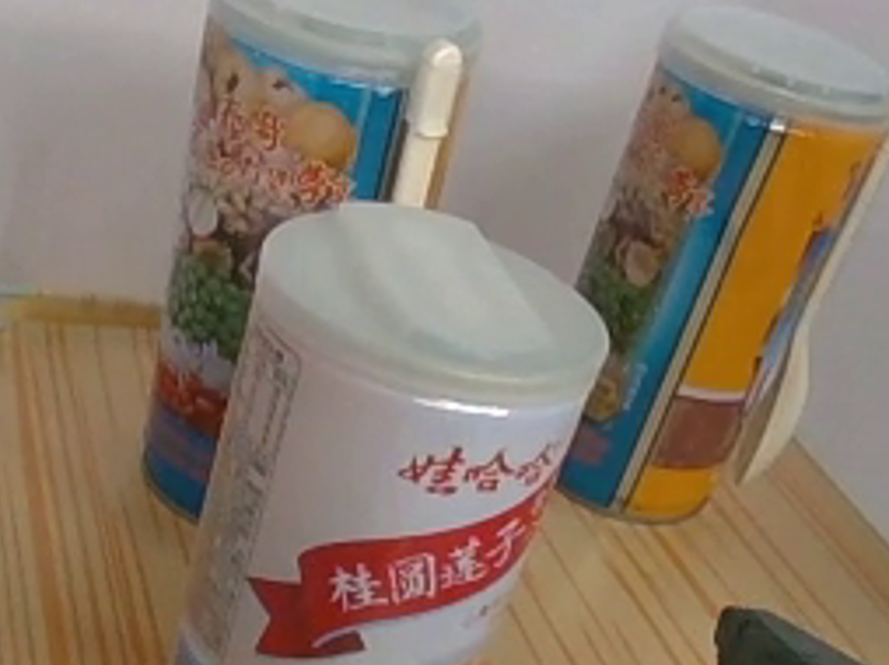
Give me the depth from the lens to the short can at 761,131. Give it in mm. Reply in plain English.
Along the camera's viewing axis, the short can at 761,131 is 356 millimetres out.
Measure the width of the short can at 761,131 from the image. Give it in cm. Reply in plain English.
In reality, the short can at 761,131 is 6.3 centimetres wide.
